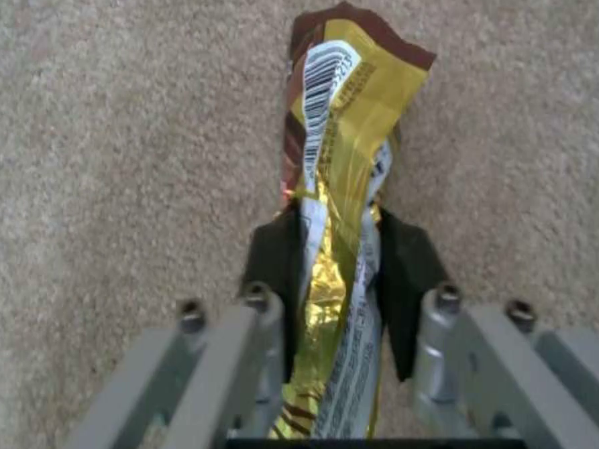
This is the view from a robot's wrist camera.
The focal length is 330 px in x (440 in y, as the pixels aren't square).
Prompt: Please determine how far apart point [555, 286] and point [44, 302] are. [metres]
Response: 0.204 m

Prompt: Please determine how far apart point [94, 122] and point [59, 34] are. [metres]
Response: 0.032 m

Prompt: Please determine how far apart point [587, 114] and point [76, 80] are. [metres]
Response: 0.213 m

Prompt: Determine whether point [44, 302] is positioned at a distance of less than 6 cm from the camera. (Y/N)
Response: N

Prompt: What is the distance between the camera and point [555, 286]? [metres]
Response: 0.131 m

